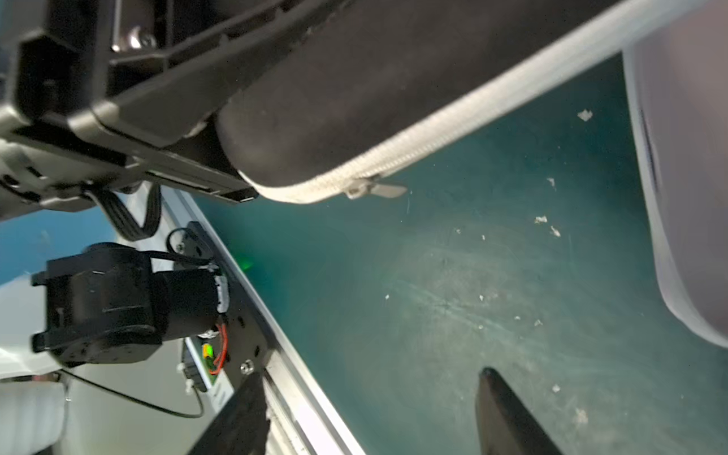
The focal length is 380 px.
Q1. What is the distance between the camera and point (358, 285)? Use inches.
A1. 12.1 in

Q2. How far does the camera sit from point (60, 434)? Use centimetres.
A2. 77.7 cm

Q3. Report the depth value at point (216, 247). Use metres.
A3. 0.449 m

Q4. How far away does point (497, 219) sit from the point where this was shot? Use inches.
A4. 9.4 in

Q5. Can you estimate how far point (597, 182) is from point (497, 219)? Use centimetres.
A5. 5.7 cm

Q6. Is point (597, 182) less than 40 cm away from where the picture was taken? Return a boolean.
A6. True

